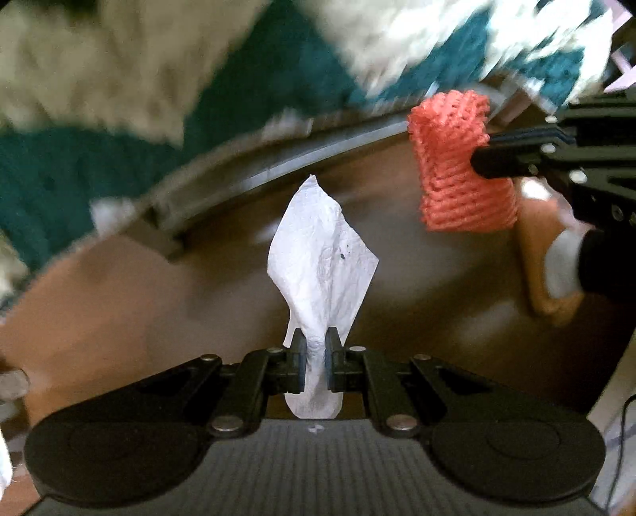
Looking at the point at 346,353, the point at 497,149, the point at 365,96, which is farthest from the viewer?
the point at 365,96

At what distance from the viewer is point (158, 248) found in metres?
0.341

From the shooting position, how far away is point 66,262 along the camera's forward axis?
377mm

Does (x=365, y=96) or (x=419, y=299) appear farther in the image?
(x=419, y=299)

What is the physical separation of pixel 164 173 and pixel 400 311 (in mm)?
353

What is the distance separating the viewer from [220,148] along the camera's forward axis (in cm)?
19.0

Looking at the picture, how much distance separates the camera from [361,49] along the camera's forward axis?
0.141 meters

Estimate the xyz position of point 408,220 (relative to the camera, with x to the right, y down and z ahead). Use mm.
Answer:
(145, -66, 441)

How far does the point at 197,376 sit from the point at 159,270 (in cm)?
37.5

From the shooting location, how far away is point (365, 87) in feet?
0.604

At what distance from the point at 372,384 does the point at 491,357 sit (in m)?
0.461

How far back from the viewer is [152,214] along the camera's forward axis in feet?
0.920

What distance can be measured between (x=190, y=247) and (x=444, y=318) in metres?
0.396

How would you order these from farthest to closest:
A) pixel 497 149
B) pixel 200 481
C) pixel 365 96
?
pixel 365 96 → pixel 497 149 → pixel 200 481

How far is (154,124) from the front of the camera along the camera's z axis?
138 mm

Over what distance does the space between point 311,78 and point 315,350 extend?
150mm

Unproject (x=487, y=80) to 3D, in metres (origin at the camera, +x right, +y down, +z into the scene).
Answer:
(0.270, -0.285, 0.339)

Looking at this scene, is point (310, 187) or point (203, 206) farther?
point (203, 206)

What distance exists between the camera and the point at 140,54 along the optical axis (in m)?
0.084

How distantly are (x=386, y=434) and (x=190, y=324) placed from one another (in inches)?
15.23

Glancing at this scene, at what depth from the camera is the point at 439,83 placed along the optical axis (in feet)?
0.711

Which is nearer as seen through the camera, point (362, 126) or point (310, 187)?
point (310, 187)

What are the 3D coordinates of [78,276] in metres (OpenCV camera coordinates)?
(-0.389, 0.021, 0.377)
